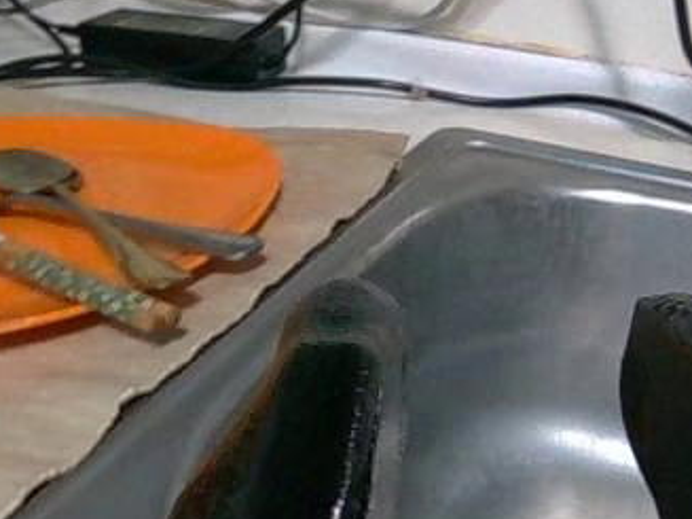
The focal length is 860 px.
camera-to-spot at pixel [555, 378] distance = 47.3 cm.
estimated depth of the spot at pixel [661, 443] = 8.9 cm.
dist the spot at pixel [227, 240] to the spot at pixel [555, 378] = 22.3 cm.
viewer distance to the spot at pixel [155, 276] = 32.0 cm.
